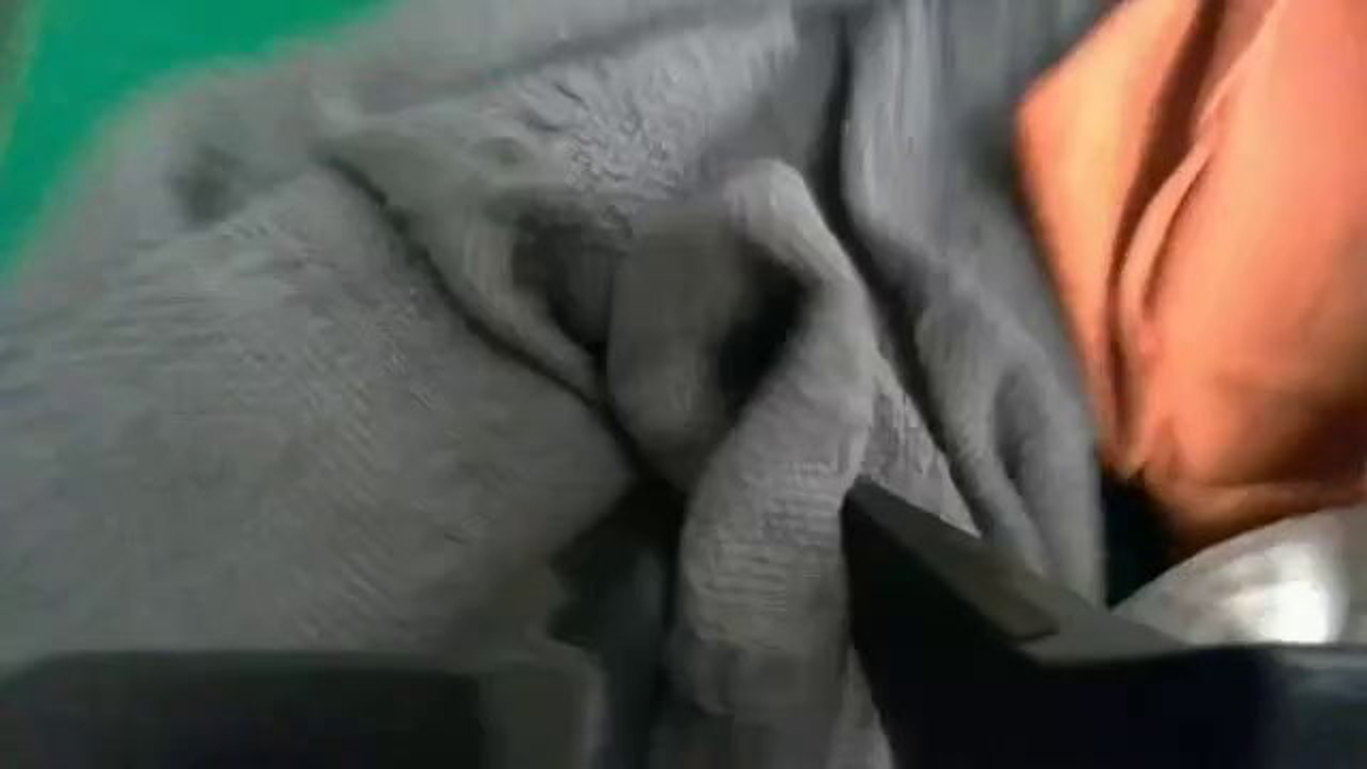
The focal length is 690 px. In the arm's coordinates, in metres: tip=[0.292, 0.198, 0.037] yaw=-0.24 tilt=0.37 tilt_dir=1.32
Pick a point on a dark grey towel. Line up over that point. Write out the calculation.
Dark grey towel: pixel (321, 428)
Going straight down, the gripper lands at: (759, 504)
Gap right in the picture ≈ -0.064 m
Gap up in the picture ≈ 0.013 m
Picture right, in the arm's axes = (cos(yaw), sin(yaw)) = (cos(-0.24), sin(-0.24)) = (0.971, -0.238)
Picture up, in the arm's axes = (-sin(yaw), cos(yaw)) = (0.238, 0.971)
Move = gap right × picture right + gap up × picture up = -0.064 × (0.971, -0.238) + 0.013 × (0.238, 0.971) = (-0.059, 0.028) m
Goal = tip + move = (0.292, 0.198) + (-0.059, 0.028) = (0.233, 0.226) m
Distance to move = √((-0.059)² + 0.028²) = 0.065 m
Lined up already (within 0.02 m)? 0.065 ≥ 0.02, so no
